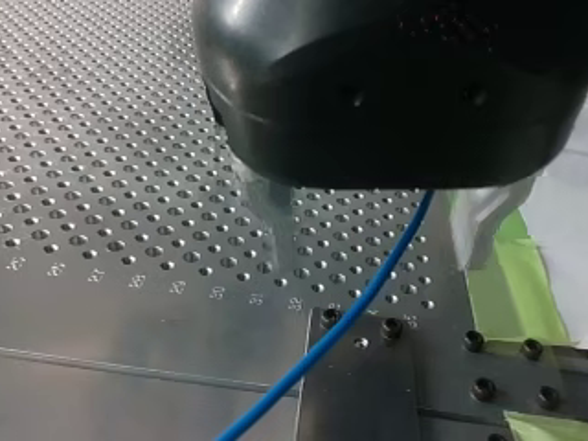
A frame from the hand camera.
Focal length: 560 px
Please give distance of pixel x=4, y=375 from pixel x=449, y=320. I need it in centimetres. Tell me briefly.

About 20.4 centimeters, straight-line.

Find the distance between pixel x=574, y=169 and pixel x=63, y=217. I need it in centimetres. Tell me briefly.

About 39.5 centimeters.

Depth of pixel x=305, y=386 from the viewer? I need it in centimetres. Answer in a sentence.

It's about 23.5 centimeters away.

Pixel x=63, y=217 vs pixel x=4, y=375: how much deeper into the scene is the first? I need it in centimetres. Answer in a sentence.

My estimate is 9.1 centimeters.

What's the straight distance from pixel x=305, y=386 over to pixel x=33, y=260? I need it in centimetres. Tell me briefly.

Around 15.5 centimeters, point to point.

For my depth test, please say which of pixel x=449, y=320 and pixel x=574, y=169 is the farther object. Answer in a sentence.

Pixel x=574, y=169 is the farther one.

